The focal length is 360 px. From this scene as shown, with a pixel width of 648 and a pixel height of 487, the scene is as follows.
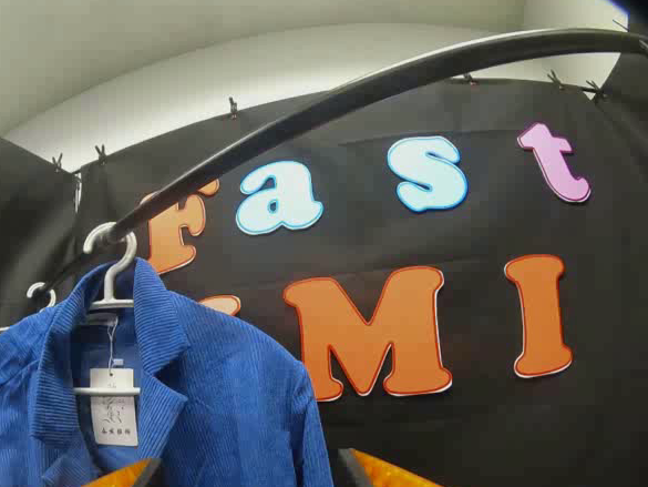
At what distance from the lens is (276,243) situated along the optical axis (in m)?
0.943

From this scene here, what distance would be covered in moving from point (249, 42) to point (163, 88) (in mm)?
528

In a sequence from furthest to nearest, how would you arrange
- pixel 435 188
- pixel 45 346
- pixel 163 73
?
pixel 163 73 → pixel 435 188 → pixel 45 346

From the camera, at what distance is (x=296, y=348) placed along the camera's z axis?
0.840 metres

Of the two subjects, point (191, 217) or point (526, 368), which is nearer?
point (526, 368)

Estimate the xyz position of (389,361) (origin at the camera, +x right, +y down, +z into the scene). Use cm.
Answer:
(16.5, 30.4, 79.1)

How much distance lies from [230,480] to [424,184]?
2.843 feet

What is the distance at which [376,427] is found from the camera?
745mm

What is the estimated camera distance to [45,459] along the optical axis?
205 mm

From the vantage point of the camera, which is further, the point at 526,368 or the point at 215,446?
the point at 526,368

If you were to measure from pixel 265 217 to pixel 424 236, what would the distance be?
43.0cm

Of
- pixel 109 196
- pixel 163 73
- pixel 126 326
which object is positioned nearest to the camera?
pixel 126 326

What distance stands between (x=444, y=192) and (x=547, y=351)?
1.706 ft

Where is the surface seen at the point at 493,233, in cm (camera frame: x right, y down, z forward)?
(43.7, -4.7, 84.4)

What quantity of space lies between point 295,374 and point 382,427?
0.551 meters

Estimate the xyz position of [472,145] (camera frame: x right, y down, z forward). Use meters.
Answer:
(0.444, -0.335, 0.951)

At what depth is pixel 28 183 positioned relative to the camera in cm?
94.0

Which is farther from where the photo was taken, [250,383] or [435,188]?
[435,188]

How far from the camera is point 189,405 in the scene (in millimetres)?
287

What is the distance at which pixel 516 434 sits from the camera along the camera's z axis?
2.201 feet

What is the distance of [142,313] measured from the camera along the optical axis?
0.301m

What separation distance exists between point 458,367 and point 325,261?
44.2 centimetres

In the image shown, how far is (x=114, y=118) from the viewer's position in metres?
1.483
